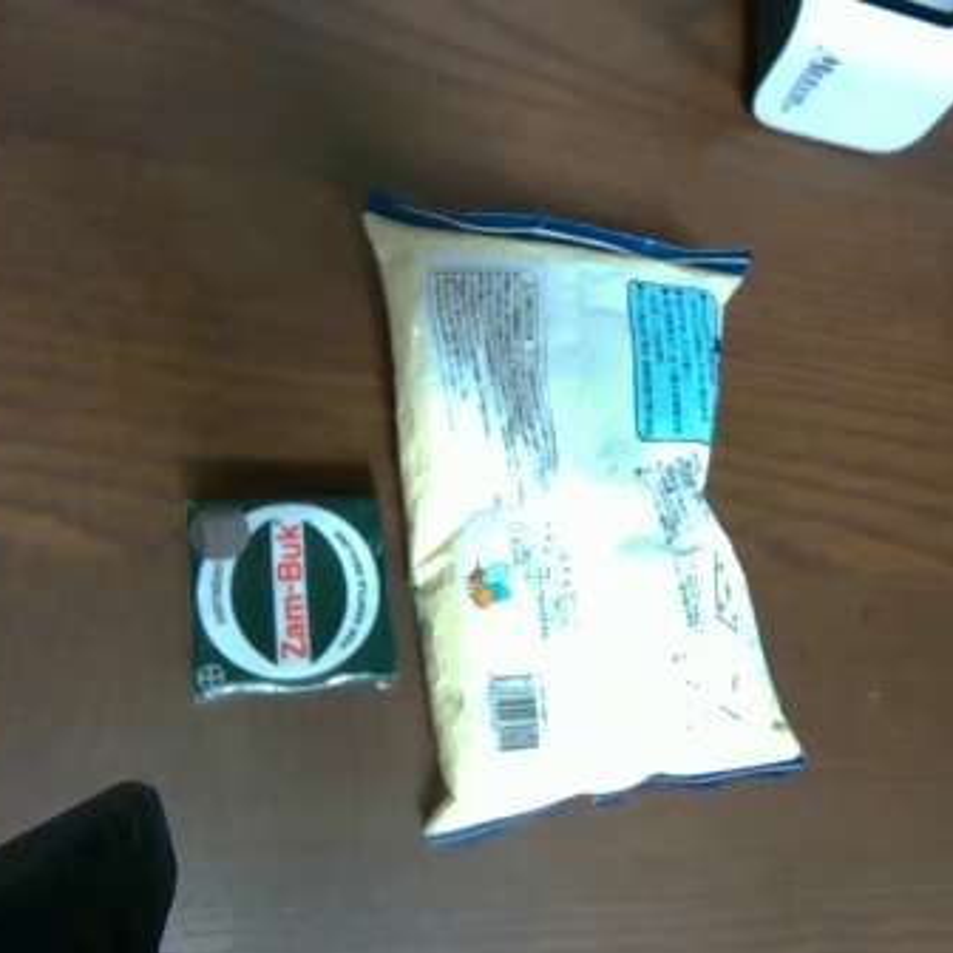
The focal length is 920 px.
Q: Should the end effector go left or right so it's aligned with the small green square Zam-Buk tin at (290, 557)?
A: left
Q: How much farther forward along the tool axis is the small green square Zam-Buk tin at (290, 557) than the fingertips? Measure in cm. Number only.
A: 18.7
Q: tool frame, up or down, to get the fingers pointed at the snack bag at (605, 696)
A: down
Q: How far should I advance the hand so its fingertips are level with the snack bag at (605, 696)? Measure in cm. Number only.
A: 17.7
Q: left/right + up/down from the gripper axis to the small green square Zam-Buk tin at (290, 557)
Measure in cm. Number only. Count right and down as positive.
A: (-10.0, 7.0)
